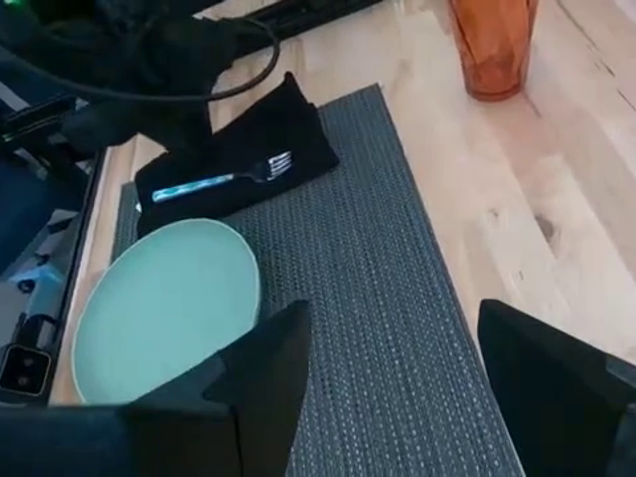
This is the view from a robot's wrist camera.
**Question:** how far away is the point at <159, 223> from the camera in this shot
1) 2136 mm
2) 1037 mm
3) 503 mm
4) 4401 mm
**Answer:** 3

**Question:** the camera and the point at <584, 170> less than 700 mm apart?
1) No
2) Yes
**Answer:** 2

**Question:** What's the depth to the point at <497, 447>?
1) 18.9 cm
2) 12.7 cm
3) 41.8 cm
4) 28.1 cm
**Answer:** 4

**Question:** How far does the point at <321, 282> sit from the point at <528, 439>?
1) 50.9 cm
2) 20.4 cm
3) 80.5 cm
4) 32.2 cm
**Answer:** 4

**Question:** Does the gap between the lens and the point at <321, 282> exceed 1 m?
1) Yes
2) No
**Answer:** 2

